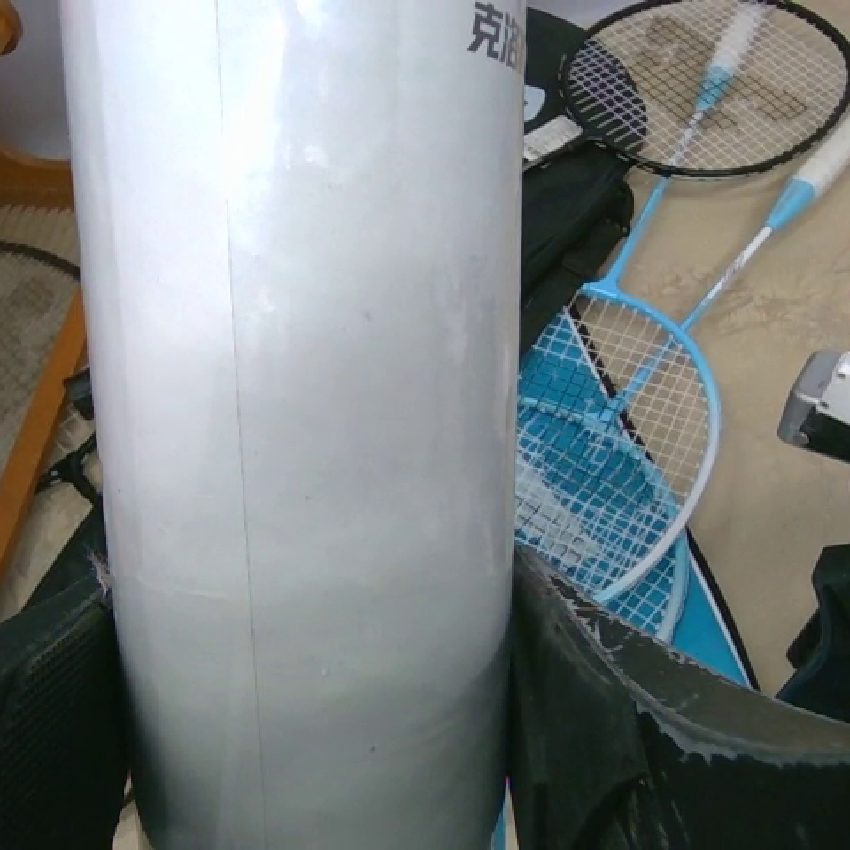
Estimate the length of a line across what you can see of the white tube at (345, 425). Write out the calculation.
Real size ≈ 5.3 cm
Edge pixels: (100, 425), (512, 425)
Size in pixels = 512 − 100 = 412 px
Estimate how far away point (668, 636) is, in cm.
38.7
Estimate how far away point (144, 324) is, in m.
0.09
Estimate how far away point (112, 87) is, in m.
0.08
